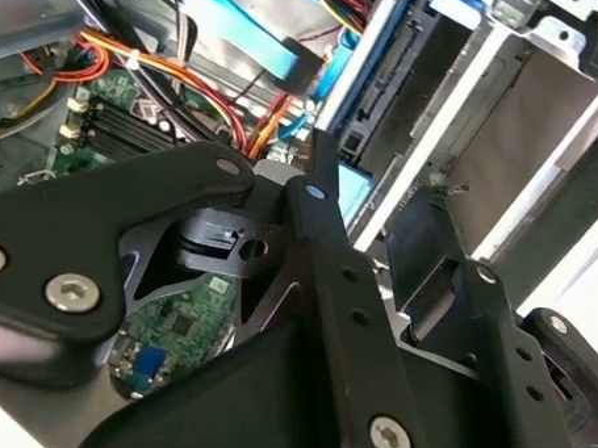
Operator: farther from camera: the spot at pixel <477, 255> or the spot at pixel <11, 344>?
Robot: the spot at pixel <477, 255>
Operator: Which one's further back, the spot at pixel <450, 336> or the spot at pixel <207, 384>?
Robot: the spot at pixel <450, 336>
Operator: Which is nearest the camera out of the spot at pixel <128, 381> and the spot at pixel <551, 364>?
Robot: the spot at pixel <551, 364>
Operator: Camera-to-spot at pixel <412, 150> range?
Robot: ~199 mm
